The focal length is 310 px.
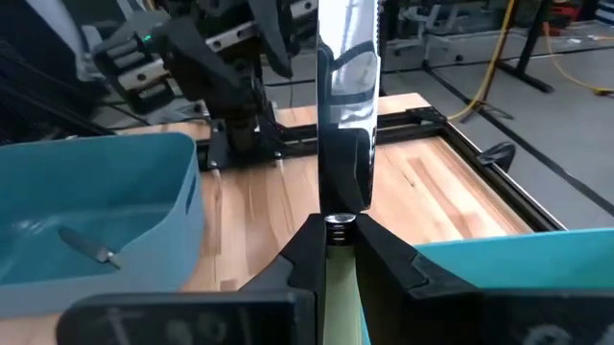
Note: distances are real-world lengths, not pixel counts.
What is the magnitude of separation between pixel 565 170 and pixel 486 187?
1833mm

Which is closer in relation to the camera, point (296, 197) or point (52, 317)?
point (52, 317)

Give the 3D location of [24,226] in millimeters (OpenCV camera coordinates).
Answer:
(-398, 75, 424)

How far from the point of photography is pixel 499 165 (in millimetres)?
503

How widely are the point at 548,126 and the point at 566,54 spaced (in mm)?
1668

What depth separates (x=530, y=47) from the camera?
2.72 m

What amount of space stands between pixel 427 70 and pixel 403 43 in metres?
0.36

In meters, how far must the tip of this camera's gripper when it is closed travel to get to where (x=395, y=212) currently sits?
0.36

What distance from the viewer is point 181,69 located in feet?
0.71

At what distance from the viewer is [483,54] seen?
10.203ft

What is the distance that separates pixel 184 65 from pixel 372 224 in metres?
0.18

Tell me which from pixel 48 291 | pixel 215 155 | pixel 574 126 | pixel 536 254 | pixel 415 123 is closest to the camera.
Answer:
pixel 536 254

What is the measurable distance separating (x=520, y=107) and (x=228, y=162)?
2640mm

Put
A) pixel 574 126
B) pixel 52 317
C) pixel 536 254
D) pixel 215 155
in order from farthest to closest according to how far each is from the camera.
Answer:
pixel 574 126, pixel 215 155, pixel 52 317, pixel 536 254

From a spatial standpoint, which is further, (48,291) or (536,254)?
(48,291)

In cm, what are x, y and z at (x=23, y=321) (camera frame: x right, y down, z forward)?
(-31.6, 16.3, 33.6)

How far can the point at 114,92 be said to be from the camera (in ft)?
0.73

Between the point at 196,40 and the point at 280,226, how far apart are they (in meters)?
0.28

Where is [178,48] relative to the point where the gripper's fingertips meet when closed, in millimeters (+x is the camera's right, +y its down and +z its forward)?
(-100, -101, 97)

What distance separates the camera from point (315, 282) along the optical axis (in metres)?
0.06

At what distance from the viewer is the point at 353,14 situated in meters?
0.09

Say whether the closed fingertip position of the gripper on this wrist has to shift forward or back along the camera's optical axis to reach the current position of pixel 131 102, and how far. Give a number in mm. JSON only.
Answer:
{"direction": "forward", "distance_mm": 120}

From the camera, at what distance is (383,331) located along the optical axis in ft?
0.24

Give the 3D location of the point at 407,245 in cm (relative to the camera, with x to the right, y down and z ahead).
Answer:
(2.4, 1.9, 7.9)

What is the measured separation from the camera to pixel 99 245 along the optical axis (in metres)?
0.41

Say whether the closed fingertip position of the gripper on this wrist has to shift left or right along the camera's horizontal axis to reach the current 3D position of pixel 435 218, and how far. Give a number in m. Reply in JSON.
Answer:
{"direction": "right", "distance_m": 0.162}

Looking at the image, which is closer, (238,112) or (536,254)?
(536,254)
